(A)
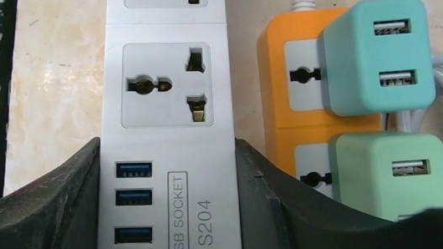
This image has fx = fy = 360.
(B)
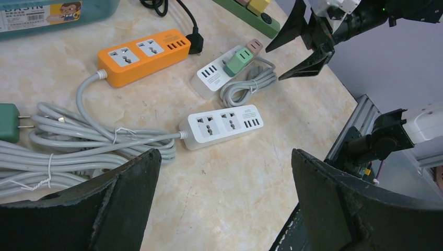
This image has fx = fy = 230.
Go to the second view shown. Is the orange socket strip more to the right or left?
left
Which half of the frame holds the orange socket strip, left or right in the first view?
right
